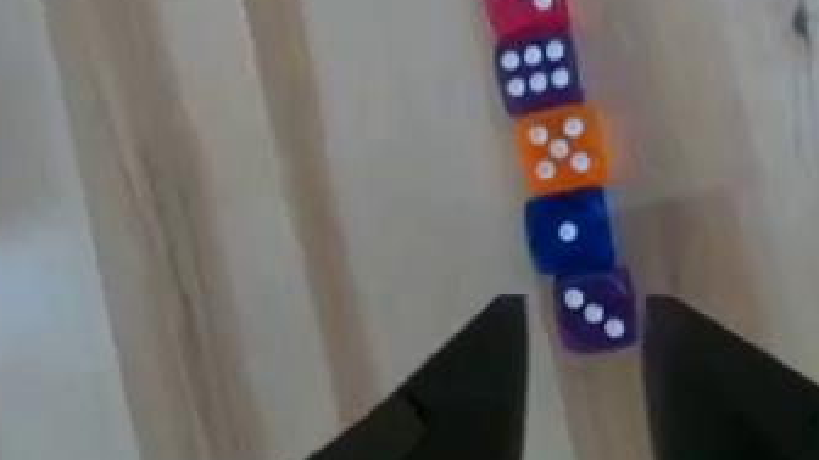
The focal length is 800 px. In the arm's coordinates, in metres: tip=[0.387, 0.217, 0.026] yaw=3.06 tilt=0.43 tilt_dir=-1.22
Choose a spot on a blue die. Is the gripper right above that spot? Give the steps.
Blue die: at (566, 215)
Going straight down, the gripper lands at: (602, 305)
Offset right in the picture ≈ -0.005 m
Offset up in the picture ≈ 0.015 m
Picture right, in the arm's axes = (cos(yaw), sin(yaw)) = (cos(3.06), sin(3.06)) = (-0.997, 0.082)
Picture up, in the arm's axes = (-sin(yaw), cos(yaw)) = (-0.082, -0.997)
Move = offset right * picture right + offset up * picture up = -0.005 * (-0.997, 0.082) + 0.015 * (-0.082, -0.997) = (0.004, -0.015) m
Target = tip + move = (0.387, 0.217) + (0.004, -0.015) = (0.391, 0.202) m
Distance to move = sqrt(0.004^2 + (-0.015)^2) = 0.016 m
Lined up (within 0.02 m)? 0.016 < 0.02, so yes
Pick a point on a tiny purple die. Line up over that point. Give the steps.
Tiny purple die: at (598, 329)
Going straight down, the gripper lands at: (602, 305)
Offset right in the picture ≈ -0.001 m
Offset up in the picture ≈ -0.004 m
Picture right, in the arm's axes = (cos(yaw), sin(yaw)) = (cos(3.06), sin(3.06)) = (-0.997, 0.082)
Picture up, in the arm's axes = (-sin(yaw), cos(yaw)) = (-0.082, -0.997)
Move = offset right * picture right + offset up * picture up = -0.001 * (-0.997, 0.082) + (-0.004) * (-0.082, -0.997) = (0.001, 0.004) m
Target = tip + move = (0.387, 0.217) + (0.001, 0.004) = (0.388, 0.221) m
Distance to move = sqrt(0.001^2 + 0.004^2) = 0.004 m
Lined up before moving (within 0.02 m)? 0.004 < 0.02, so yes
